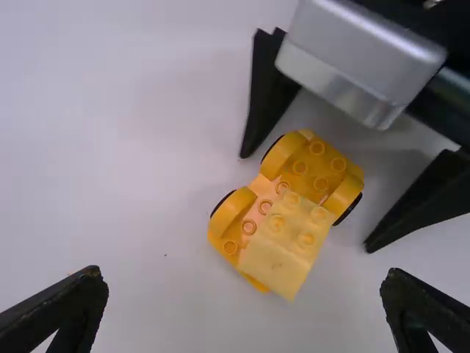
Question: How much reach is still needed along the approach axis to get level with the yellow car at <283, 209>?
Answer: 65 mm

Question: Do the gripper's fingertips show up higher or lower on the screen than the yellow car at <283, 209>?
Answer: lower

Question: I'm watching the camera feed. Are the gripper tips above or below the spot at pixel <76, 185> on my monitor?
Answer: below

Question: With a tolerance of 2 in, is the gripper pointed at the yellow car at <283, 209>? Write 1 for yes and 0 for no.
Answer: 1

